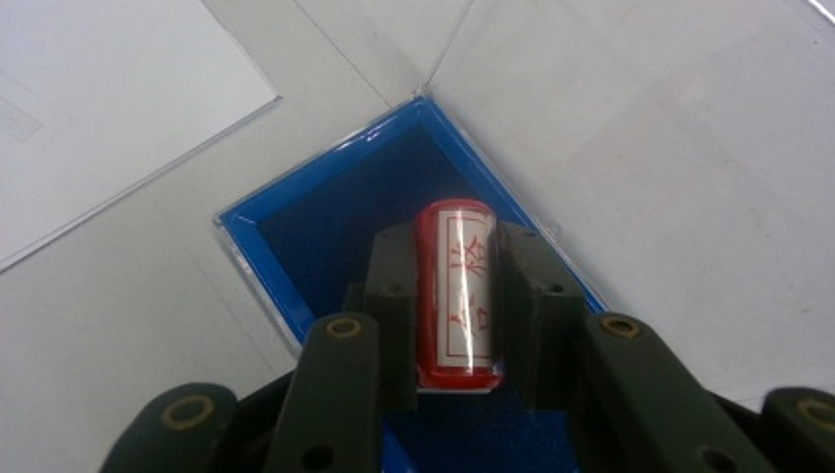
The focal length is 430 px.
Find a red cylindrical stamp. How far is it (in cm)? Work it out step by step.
Pixel: (455, 221)
Opposite edges: (457, 199), (460, 389)
Span in pixels = √((460 − 457)² + (389 − 199)²) = 190 px
Actual span ≈ 4.4 cm
Depth = focal length × actual span / span in pixels = 430 × 4.4 / 190 = 10.0 cm
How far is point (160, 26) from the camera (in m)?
0.171
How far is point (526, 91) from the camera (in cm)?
17.7
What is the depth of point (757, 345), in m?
0.152
